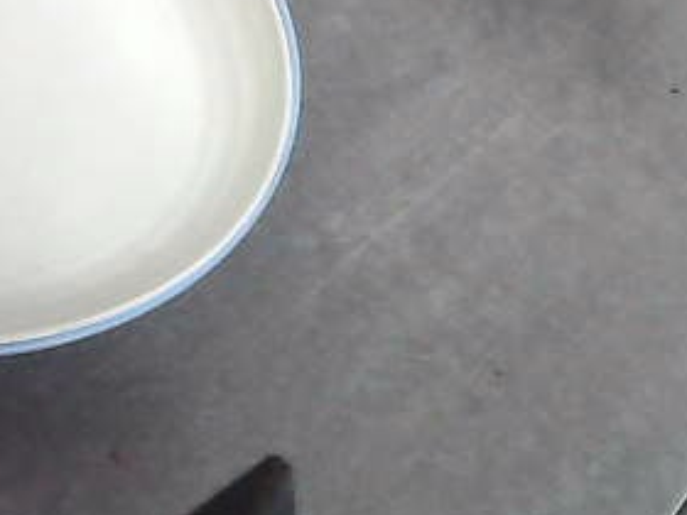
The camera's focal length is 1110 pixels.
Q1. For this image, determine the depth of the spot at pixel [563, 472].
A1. Around 38.2 cm.

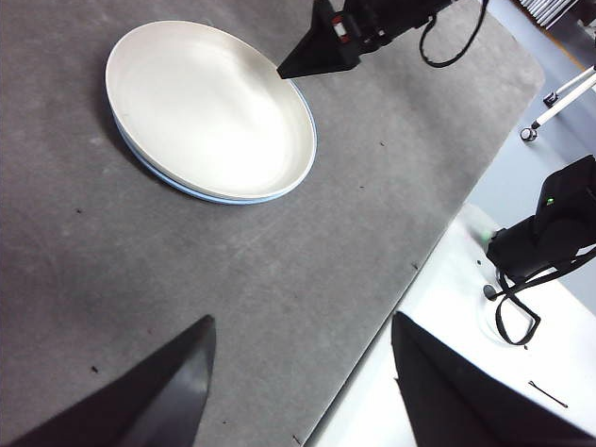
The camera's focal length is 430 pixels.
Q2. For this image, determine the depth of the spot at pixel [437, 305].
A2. Around 46.2 cm.

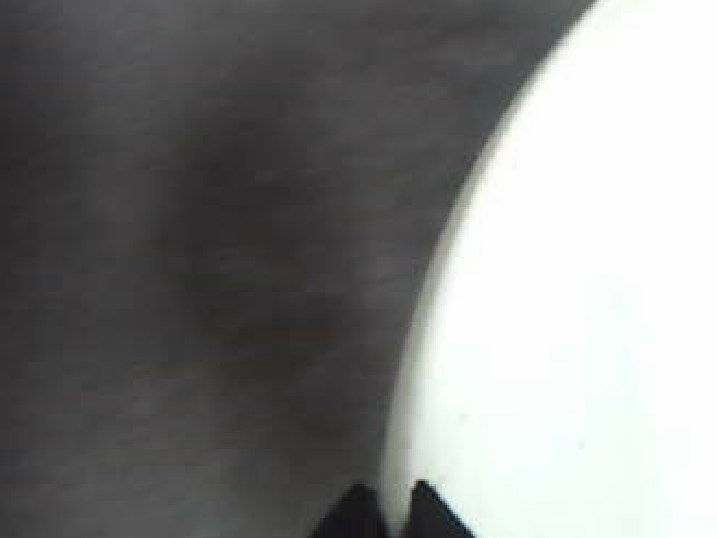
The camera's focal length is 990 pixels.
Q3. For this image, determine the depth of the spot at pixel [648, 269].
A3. Around 15.2 cm.

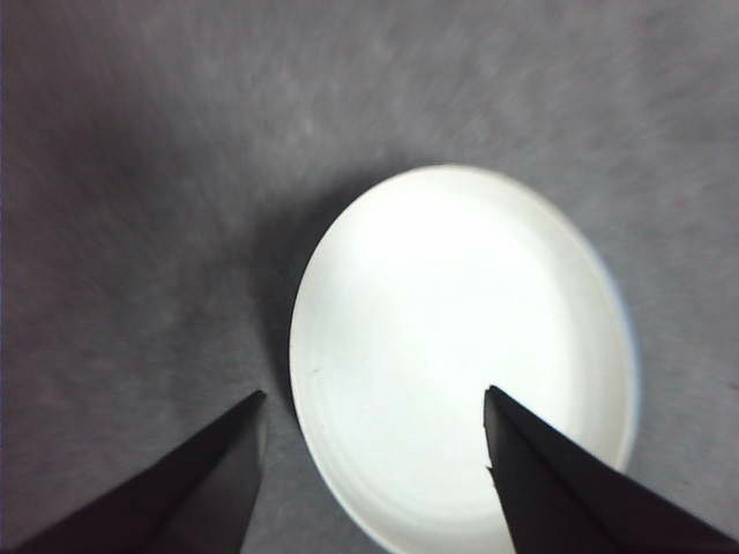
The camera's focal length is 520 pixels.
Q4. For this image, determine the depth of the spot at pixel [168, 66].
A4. Around 27.2 cm.

